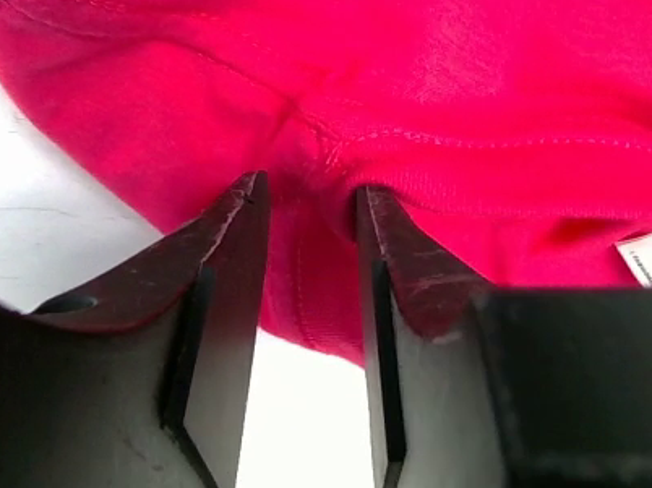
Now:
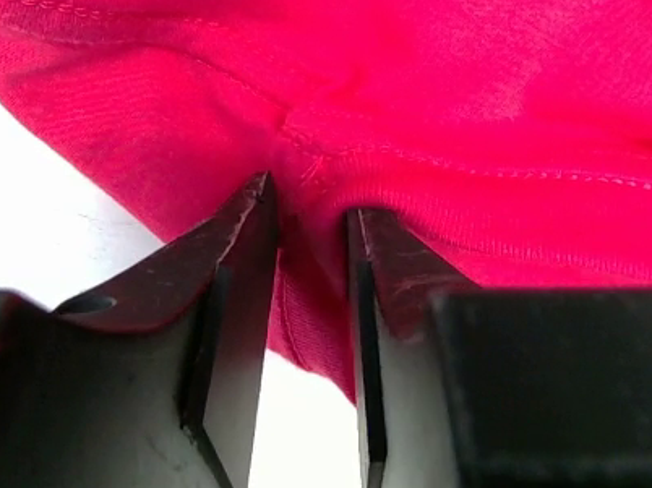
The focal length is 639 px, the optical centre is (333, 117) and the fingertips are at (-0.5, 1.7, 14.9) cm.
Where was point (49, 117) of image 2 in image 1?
[60, 110]
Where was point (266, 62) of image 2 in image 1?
[266, 54]
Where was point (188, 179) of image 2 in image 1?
[183, 168]
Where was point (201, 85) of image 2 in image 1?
[201, 77]
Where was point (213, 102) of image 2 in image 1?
[211, 95]
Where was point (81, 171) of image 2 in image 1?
[83, 163]
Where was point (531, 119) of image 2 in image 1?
[513, 93]
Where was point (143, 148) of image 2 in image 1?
[139, 139]
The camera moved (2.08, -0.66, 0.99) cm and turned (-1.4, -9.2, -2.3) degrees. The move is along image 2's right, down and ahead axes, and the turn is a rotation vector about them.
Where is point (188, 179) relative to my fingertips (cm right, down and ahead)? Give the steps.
In image 1: (183, 168)
Lens distortion: small
With the camera's turn undone = (183, 168) rotated by (1.4, 9.2, 2.3) degrees = (287, 147)
Disparity in x = 287 - 188 = 99 px
Pixels from centre = 287 - 333 = -46 px
Depth = (focal length * move right - pixels from centre * move ahead) / disparity = (639 * 2.08 - (-46) * 0.99) / 99 = (1329.12 - (-45.54)) / 99 = 1374.66 / 99 = 13.9 cm
Right of the camera = (x - centre x) * depth / focal length = (188 - 333) * 13.9 / 639 = -3.2 cm
Down from the camera = (y - centre y) * depth / focal length = (179 - 117) * 13.9 / 639 = 1.3 cm
From the fingertips = (right, down, depth) - fingertips = (-3.2, 1.3, 13.9) - (-0.5, 1.7, 14.9) = (-2.7, -0.4, -1.0) cm
Between the fingers? maybe
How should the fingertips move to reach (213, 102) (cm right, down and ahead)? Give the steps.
In image 1: (211, 95)
Lens distortion: small
With the camera's turn undone = (211, 95) rotated by (1.4, 9.2, 2.3) degrees = (316, 77)
Disparity in x = 316 - 213 = 103 px
Pixels from centre = 316 - 333 = -17 px
Depth = (focal length * move right - pixels from centre * move ahead) / disparity = (639 * 2.08 - (-17) * 0.99) / 103 = (1329.12 - (-16.83)) / 103 = 1345.95 / 103 = 13.1 cm
Right of the camera = (x - centre x) * depth / focal length = (213 - 333) * 13.1 / 639 = -2.5 cm
Down from the camera = (y - centre y) * depth / focal length = (102 - 117) * 13.1 / 639 = -0.3 cm
From the fingertips = (right, down, depth) - fingertips = (-2.5, -0.3, 13.1) - (-0.5, 1.7, 14.9) = (-2.0, -2.0, -1.8) cm
Between the fingers? no
